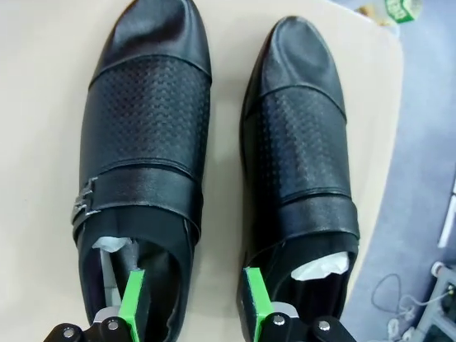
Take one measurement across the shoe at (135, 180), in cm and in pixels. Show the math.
Actual span ~ 7.2 cm
Opposite edges: (80, 176), (201, 186)
Span in pixels = sqrt((201 - 80)**2 + (186 - 176)**2) = 121 px
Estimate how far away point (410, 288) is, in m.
1.395
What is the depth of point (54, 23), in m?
0.194
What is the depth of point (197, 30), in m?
0.183
